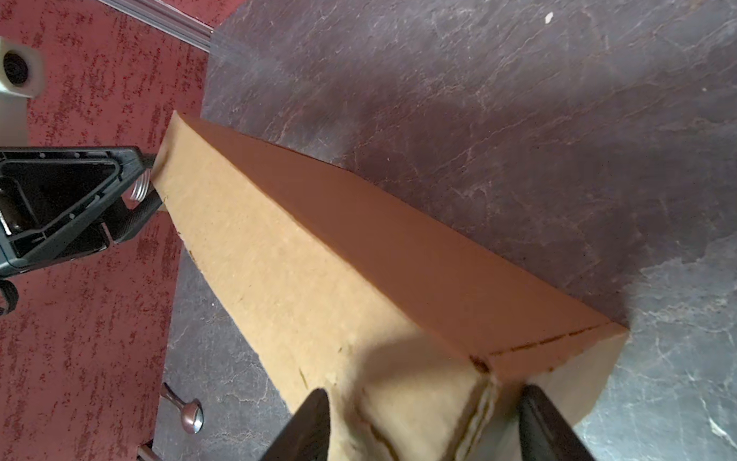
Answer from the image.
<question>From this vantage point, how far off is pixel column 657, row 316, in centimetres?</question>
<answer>17.5 cm</answer>
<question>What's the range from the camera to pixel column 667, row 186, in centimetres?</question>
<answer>17.6 cm</answer>
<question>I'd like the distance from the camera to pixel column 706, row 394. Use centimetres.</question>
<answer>15.9 cm</answer>
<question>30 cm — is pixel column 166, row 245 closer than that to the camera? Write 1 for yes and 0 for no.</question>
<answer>0</answer>
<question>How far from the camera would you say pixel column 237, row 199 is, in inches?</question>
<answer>7.2 in</answer>
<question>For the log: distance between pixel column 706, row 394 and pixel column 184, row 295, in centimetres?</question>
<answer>67.3 cm</answer>
